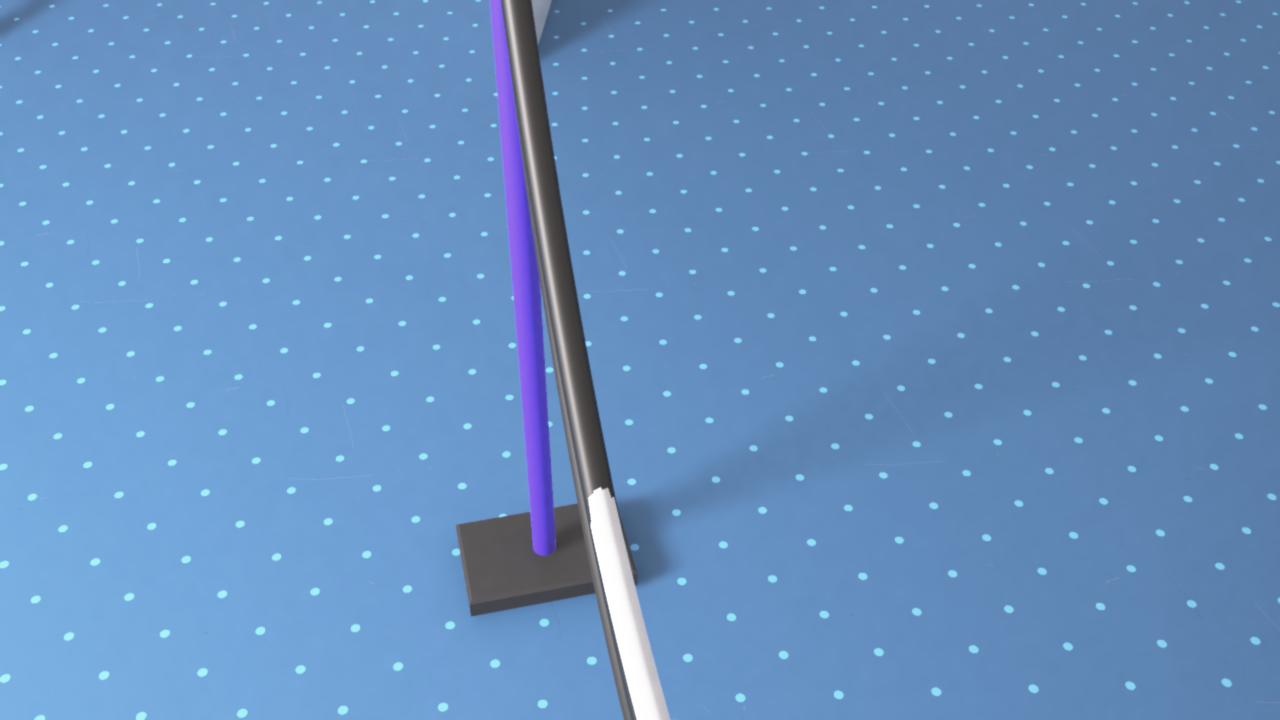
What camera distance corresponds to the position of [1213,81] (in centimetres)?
120.8

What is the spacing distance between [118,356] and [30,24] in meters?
0.55

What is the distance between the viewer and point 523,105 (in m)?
0.50

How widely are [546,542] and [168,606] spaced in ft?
0.73

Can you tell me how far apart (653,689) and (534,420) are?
269mm

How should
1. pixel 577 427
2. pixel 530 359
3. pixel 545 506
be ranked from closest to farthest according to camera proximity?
pixel 577 427, pixel 530 359, pixel 545 506

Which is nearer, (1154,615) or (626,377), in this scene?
(1154,615)

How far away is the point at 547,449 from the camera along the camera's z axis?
0.70m

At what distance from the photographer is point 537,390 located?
0.67m

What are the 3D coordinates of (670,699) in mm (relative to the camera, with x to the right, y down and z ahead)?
(17, 186, 704)

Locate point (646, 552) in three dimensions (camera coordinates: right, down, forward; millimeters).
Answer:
(4, 117, 781)

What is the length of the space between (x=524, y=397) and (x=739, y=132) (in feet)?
1.75

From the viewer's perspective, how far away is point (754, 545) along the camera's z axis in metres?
0.79

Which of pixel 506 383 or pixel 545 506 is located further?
pixel 506 383

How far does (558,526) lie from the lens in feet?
2.55

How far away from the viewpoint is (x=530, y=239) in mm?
607

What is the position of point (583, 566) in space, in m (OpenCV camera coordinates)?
(-0.033, 0.121, 0.754)

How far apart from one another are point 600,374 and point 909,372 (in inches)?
8.56

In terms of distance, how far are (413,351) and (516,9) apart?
0.46 metres

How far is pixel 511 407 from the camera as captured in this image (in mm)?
875

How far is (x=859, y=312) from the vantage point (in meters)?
0.95

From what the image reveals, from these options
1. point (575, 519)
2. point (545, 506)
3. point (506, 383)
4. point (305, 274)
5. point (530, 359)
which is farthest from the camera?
point (305, 274)
